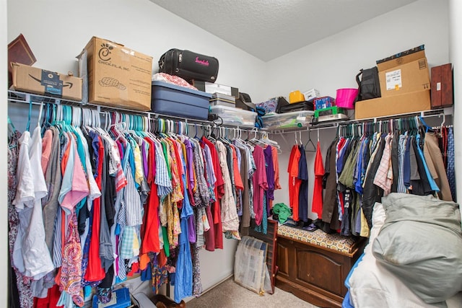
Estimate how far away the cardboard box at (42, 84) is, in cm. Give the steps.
Edge pixels: (12, 75), (82, 90)
Physical size ≈ 39.2 cm
Size in pixels = √((82 − 12)² + (90 − 75)²) = 72 px
Focal length ≈ 220 px
Depth = focal length × physical size ÷ size in pixels = 220 × 39.2 ÷ 72 = 119.8 cm
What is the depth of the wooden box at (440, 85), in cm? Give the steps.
Edge pixels: (442, 64), (442, 107)
Physical size ≈ 31.1 cm
Size in pixels = 107 − 64 = 43 px
Depth = focal length × physical size ÷ size in pixels = 220 × 31.1 ÷ 43 = 159.1 cm
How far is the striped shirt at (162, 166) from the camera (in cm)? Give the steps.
Edge pixels: (155, 139), (165, 196)
Physical size ≈ 38.2 cm
Size in pixels = √((165 − 155)² + (196 − 139)²) = 58 px
Depth = focal length × physical size ÷ size in pixels = 220 × 38.2 ÷ 58 = 144.9 cm
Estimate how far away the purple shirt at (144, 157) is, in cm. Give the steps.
Edge pixels: (144, 140), (145, 178)
Physical size ≈ 25.5 cm
Size in pixels = √((145 − 144)² + (178 − 140)²) = 38 px
Depth = focal length × physical size ÷ size in pixels = 220 × 25.5 ÷ 38 = 147.6 cm
